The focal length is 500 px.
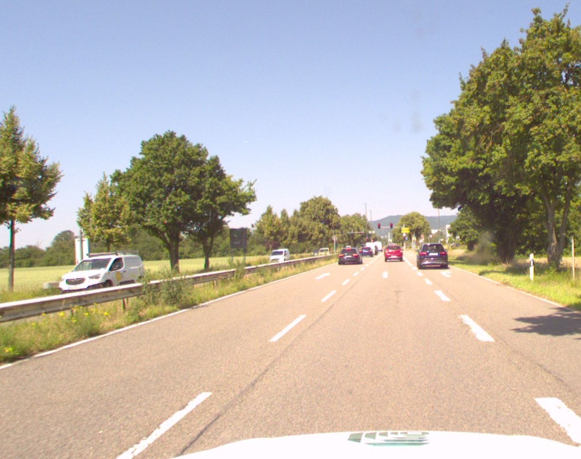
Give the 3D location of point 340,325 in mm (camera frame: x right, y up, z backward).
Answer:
(1012, -1836, -9684)

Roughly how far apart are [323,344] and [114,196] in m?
37.3

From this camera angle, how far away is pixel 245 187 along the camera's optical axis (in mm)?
56460

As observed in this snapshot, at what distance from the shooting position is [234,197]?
2091 inches

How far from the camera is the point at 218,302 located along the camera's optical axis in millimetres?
15069

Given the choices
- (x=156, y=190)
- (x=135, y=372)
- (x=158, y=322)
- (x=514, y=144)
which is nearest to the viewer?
(x=135, y=372)

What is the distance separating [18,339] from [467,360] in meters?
6.51

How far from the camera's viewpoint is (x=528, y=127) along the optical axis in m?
17.2

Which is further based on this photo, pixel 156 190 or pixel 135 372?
pixel 156 190

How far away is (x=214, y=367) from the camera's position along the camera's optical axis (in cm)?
660

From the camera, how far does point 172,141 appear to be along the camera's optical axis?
163ft

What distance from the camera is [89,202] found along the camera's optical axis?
41.3 metres

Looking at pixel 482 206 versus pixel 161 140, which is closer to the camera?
pixel 482 206

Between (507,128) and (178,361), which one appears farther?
(507,128)

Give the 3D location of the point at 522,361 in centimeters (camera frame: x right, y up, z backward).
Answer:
(292, -165, -584)

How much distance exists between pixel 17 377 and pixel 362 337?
4.74 m

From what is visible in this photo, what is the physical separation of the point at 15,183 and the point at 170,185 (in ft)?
58.1

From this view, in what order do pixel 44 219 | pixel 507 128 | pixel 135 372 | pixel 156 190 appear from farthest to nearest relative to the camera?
pixel 156 190 > pixel 44 219 > pixel 507 128 > pixel 135 372

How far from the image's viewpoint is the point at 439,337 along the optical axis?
26.1 ft

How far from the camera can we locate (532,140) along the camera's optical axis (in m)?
16.8

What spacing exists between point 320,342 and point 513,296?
26.7ft

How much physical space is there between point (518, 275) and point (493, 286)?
11.6ft

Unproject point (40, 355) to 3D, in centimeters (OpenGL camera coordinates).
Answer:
(-366, -189, -833)
